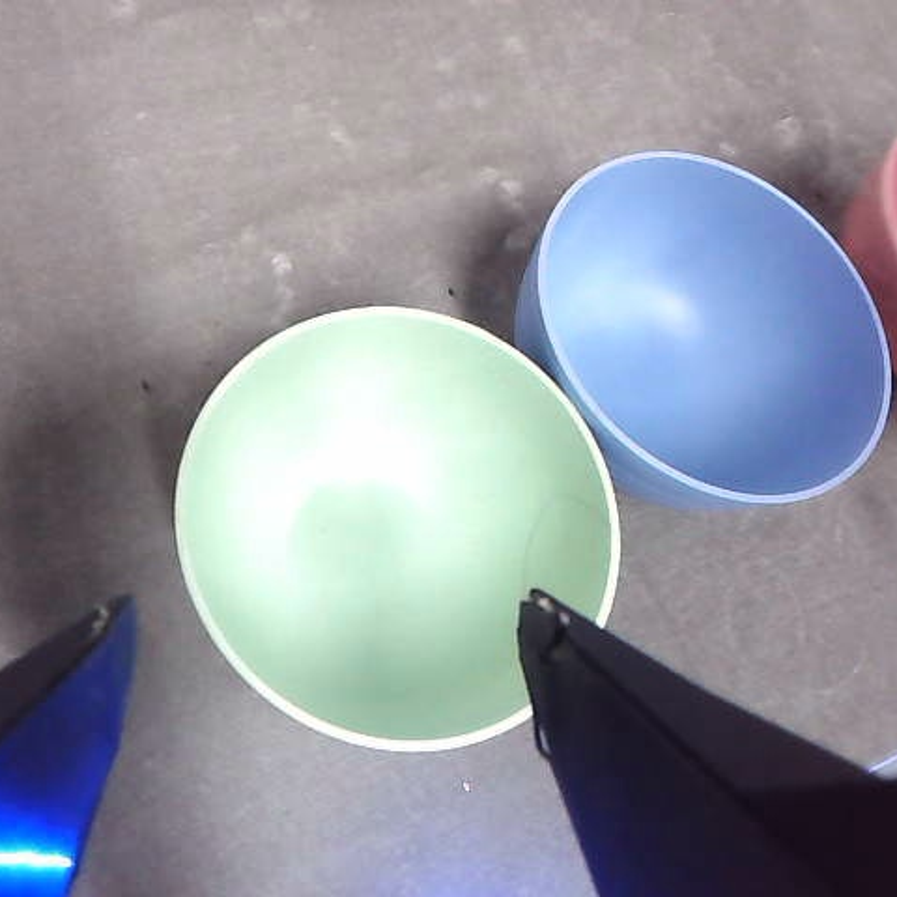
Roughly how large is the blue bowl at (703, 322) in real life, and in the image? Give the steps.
Real span ~ 14.7 cm
Edge pixels: (589, 172), (819, 492)
Span in pixels = sqrt((819 - 589)**2 + (492 - 172)**2) = 394 px
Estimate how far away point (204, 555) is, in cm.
28.3
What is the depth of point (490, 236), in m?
0.415
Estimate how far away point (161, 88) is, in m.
0.416
